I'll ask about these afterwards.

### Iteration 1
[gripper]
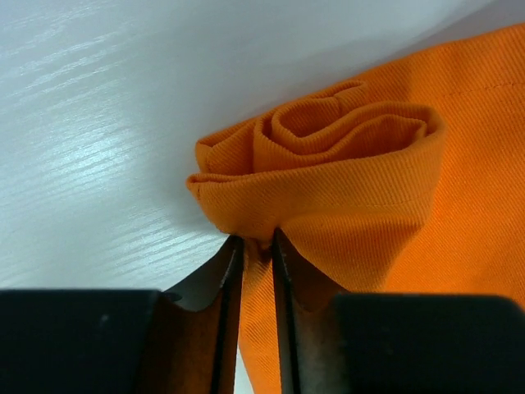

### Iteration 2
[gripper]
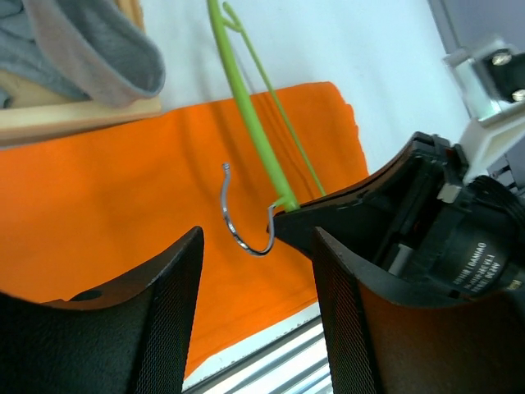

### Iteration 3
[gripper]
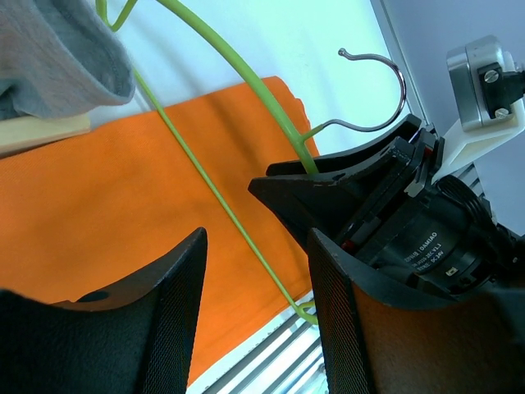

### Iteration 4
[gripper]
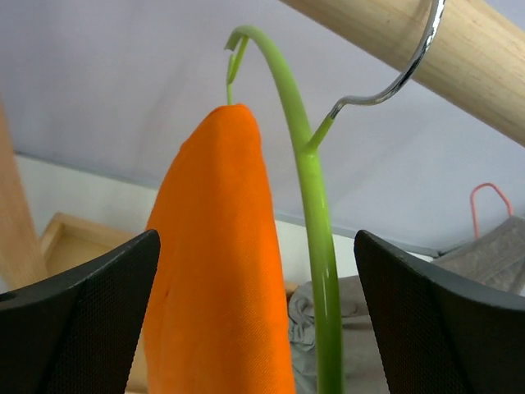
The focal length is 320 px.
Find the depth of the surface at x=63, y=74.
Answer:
43.9 cm
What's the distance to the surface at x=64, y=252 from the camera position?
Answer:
51.4 cm
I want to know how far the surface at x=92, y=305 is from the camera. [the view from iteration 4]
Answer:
9.0 cm
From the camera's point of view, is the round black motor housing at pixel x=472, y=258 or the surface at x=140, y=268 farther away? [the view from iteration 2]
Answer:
the round black motor housing at pixel x=472, y=258
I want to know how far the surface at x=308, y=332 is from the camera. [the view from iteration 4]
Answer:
58.4 cm
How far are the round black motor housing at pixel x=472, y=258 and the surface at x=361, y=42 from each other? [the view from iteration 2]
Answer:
34.8 cm
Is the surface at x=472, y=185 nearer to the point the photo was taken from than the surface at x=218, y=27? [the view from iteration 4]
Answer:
no
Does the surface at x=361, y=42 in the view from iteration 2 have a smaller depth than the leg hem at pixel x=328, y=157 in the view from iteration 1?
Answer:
no
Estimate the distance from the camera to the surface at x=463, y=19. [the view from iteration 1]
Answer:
12.8 cm
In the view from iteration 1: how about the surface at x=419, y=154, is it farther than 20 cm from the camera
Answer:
no
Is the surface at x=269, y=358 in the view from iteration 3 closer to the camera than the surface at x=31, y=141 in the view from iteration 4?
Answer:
yes
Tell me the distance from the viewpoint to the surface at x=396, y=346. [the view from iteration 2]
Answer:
6.1 cm
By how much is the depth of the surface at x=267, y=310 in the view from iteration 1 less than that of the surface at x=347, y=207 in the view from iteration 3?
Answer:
5.2 cm
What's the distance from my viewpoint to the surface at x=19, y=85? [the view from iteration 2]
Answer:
29.2 cm
